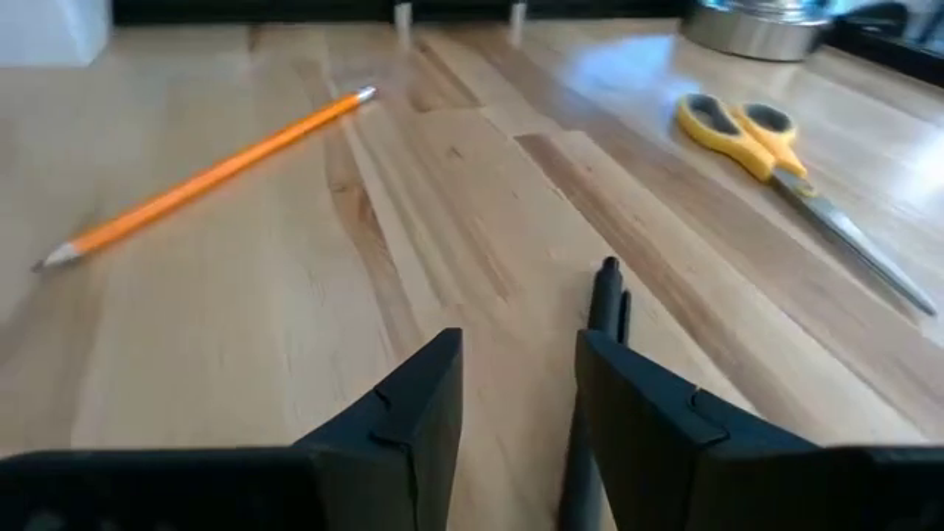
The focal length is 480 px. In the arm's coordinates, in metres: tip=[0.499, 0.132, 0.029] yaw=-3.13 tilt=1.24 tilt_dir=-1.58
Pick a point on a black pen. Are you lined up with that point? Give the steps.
Black pen: pixel (605, 292)
Where the gripper would land, going straight down: (513, 434)
Gap right in the image: about 0.035 m
Gap up in the image: about 0.053 m
Image right, in the arm's axes = (cos(yaw), sin(yaw)) = (cos(-3.13), sin(-3.13)) = (-1.000, -0.012)
Image up, in the arm's axes = (-sin(yaw), cos(yaw)) = (0.012, -1.000)
Move = gap right * image right + gap up * image up = 0.035 * (-1.000, -0.012) + 0.053 * (0.012, -1.000) = (-0.034, -0.053) m
Target = tip + move = (0.499, 0.132) + (-0.034, -0.053) = (0.465, 0.079) m
Length of the move = sqrt((-0.034)^2 + (-0.053)^2) = 0.063 m
Lined up (within 0.02 m)? 0.063 >= 0.02, so no
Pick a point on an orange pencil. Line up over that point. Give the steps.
Orange pencil: pixel (208, 177)
Where the gripper would land, going straight down: (513, 434)
Gap right in the image: about -0.127 m
Gap up in the image: about 0.111 m
Image right, in the arm's axes = (cos(yaw), sin(yaw)) = (cos(-3.13), sin(-3.13)) = (-1.000, -0.012)
Image up, in the arm's axes = (-sin(yaw), cos(yaw)) = (0.012, -1.000)
Move = gap right * image right + gap up * image up = -0.127 * (-1.000, -0.012) + 0.111 * (0.012, -1.000) = (0.128, -0.109) m
Target = tip + move = (0.499, 0.132) + (0.128, -0.109) = (0.627, 0.023) m
Length of the move = sqrt(0.128^2 + (-0.109)^2) = 0.168 m
Lined up before moving (within 0.02 m)? 0.168 >= 0.02, so no
